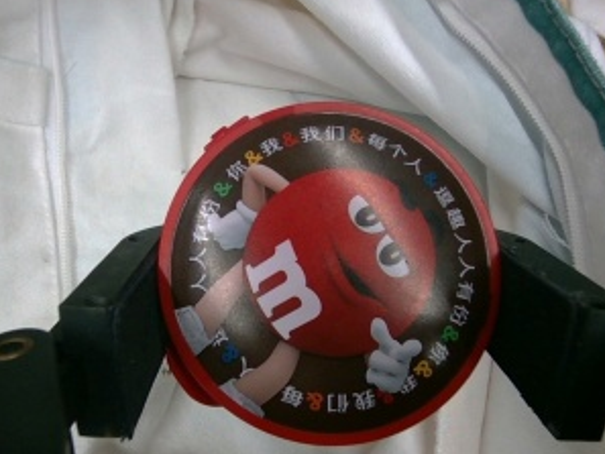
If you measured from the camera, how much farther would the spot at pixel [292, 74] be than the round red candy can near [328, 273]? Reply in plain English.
0.133m farther.
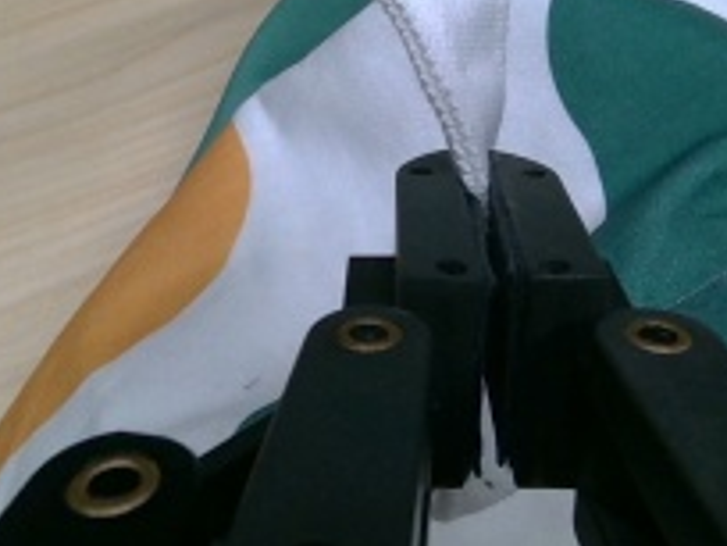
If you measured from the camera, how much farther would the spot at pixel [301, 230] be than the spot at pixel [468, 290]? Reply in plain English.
0.157m farther.
